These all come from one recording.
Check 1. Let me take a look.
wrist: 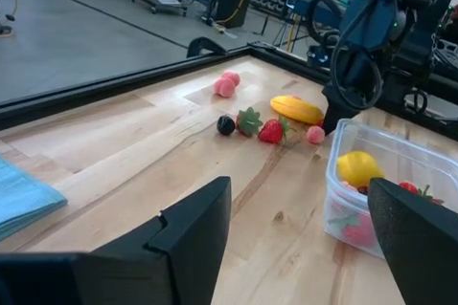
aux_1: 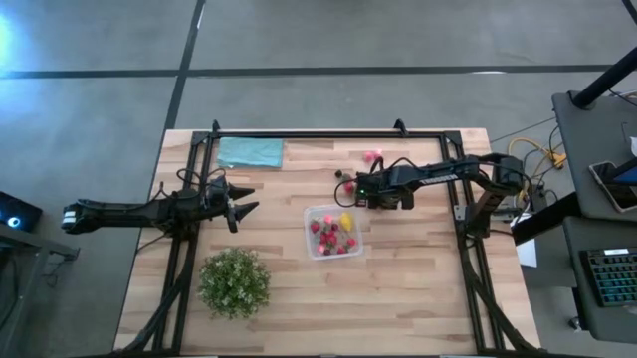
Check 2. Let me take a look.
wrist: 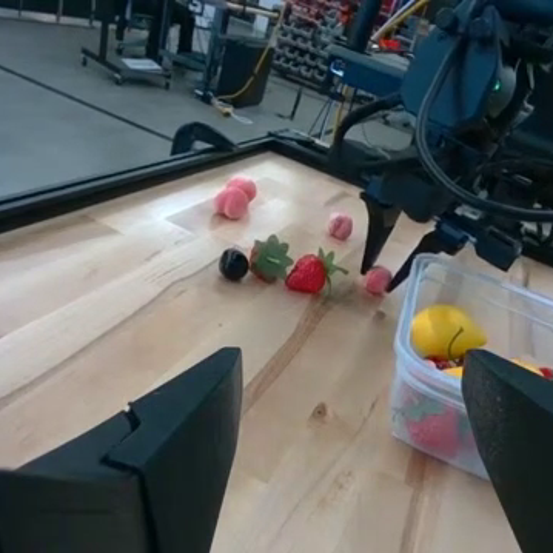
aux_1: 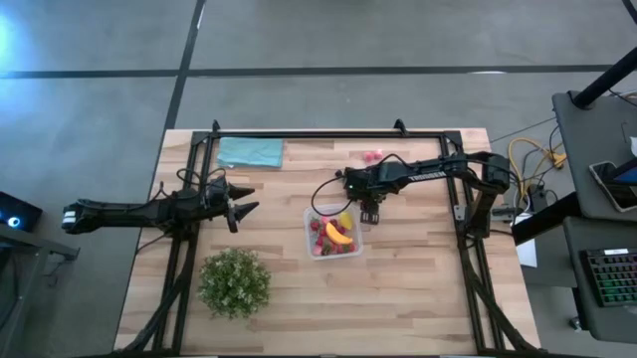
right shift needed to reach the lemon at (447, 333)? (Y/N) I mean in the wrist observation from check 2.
Y
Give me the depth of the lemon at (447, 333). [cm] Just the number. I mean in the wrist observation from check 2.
38.5
